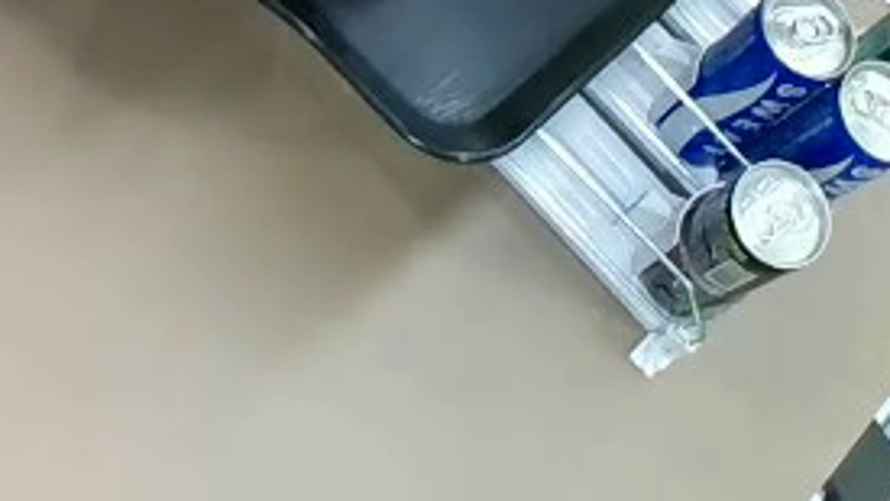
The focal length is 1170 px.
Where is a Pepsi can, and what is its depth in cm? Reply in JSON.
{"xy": [856, 134], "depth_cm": 52.9}
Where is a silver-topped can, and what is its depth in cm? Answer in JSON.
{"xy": [755, 231], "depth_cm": 52.1}
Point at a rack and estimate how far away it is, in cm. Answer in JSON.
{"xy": [597, 169], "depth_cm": 64.0}
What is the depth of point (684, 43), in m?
0.68
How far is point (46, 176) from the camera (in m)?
0.57
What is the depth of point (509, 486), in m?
0.59
